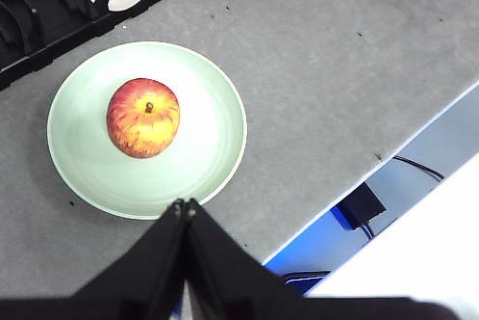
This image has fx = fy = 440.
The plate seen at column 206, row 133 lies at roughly 45.8cm from the camera.
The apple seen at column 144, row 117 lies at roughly 39.5cm from the camera.
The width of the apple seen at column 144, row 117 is 6.7cm.
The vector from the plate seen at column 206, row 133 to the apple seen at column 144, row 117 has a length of 8.8cm.
